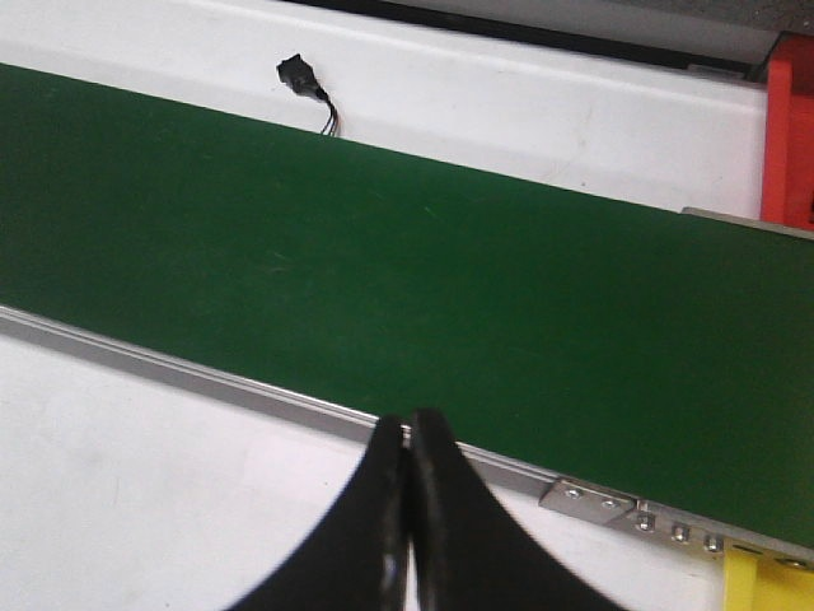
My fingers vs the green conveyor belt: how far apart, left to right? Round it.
right 10 cm

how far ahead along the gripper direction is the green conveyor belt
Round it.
~16 cm

